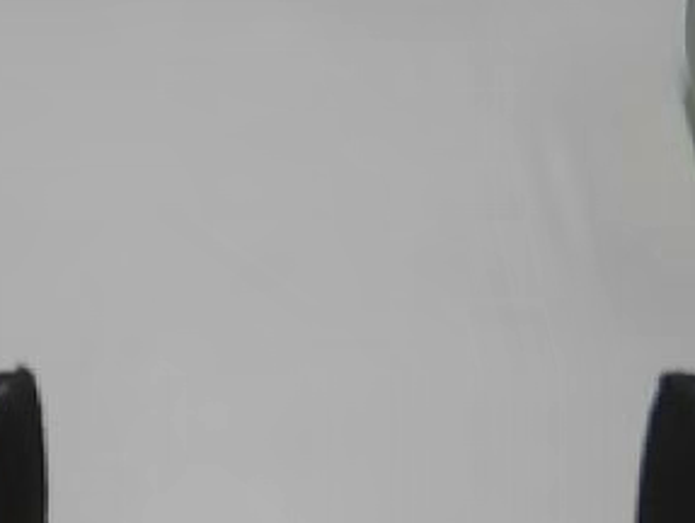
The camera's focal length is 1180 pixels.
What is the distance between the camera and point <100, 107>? 19.3 in
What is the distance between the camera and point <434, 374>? 16.5 in
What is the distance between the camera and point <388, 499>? 15.2 in
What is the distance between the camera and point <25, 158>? 18.5 in
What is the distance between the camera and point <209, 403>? 15.9 in
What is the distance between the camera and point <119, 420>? 15.7 in
